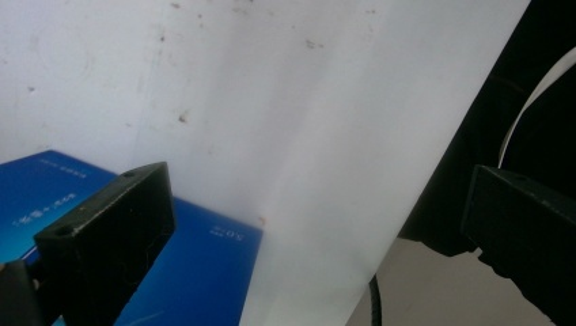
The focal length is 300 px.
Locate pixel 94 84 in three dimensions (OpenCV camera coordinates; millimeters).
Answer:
(-192, -78, 290)

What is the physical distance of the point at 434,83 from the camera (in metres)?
0.274

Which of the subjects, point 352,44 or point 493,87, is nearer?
point 352,44

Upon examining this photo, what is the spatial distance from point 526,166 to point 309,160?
0.900 feet

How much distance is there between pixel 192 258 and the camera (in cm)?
25.2

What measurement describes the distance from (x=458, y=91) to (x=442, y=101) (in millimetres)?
16

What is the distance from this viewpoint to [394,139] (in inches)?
11.51

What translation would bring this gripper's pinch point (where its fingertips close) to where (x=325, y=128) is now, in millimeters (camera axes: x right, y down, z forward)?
(27, -42, 179)

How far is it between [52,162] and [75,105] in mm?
62

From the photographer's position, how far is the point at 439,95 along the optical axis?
277mm

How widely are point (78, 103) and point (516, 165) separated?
19.87 inches

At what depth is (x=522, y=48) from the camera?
329 mm

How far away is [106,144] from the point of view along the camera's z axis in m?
0.310

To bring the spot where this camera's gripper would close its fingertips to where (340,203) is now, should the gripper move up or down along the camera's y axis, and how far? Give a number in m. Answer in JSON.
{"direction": "down", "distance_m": 0.035}

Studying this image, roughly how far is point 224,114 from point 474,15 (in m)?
0.242

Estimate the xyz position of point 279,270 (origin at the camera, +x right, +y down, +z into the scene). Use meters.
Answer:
(-0.011, 0.128, 0.351)

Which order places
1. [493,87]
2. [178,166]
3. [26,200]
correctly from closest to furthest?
[26,200], [178,166], [493,87]

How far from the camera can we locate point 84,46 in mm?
279

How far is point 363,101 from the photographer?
282 mm

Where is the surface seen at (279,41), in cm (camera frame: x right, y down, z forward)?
(-0.8, -11.1, 26.9)

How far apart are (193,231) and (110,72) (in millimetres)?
175

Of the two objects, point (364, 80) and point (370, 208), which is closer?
point (364, 80)

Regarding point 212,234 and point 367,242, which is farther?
point 367,242

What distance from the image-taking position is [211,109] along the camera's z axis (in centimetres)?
29.2

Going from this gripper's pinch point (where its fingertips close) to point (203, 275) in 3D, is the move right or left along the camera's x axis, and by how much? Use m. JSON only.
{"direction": "left", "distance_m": 0.079}

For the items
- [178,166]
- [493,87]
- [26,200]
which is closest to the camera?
[26,200]

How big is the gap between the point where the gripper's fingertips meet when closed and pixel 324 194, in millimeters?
206
